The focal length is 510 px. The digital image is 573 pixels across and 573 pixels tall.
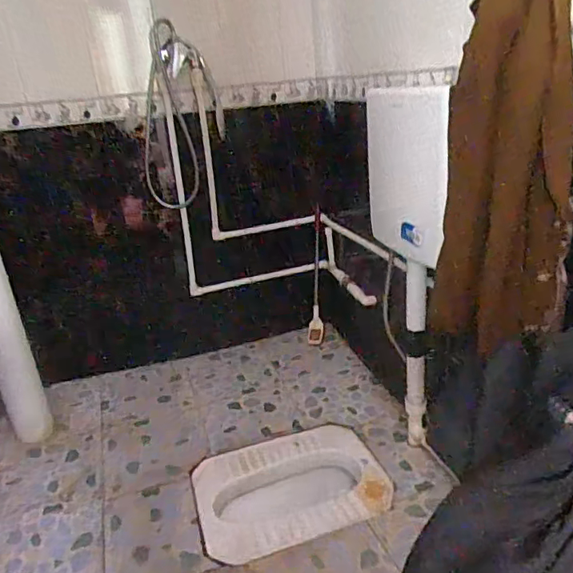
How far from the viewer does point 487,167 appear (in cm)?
82.1

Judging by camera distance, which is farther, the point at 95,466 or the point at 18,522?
the point at 95,466

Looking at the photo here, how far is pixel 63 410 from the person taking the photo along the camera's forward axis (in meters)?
1.459

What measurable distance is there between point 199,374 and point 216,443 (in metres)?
0.317

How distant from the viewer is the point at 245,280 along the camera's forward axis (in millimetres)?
1782

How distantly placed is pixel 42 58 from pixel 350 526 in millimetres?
1362

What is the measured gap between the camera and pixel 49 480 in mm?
1266

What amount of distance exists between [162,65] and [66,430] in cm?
105.1

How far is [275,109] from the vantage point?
157.8 centimetres

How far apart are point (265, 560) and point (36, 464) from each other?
0.653 meters

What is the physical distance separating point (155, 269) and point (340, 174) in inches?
27.18

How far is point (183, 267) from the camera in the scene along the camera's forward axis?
5.599 ft

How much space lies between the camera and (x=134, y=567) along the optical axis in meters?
1.072

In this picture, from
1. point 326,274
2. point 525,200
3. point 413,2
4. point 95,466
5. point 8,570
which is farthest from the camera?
point 326,274

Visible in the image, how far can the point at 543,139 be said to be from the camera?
752 millimetres

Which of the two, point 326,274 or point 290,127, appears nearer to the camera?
point 290,127

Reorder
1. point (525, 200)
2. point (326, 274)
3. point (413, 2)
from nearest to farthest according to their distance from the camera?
point (525, 200) < point (413, 2) < point (326, 274)

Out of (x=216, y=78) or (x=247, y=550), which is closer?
(x=247, y=550)

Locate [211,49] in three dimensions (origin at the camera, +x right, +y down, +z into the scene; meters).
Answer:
(-0.208, -0.661, 1.415)

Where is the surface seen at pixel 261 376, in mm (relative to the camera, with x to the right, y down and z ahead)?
(-84, 301, 1700)

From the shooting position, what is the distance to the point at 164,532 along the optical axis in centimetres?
115.8

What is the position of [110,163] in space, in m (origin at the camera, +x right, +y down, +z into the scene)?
(-0.508, -0.355, 1.468)

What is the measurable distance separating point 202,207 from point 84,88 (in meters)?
0.469
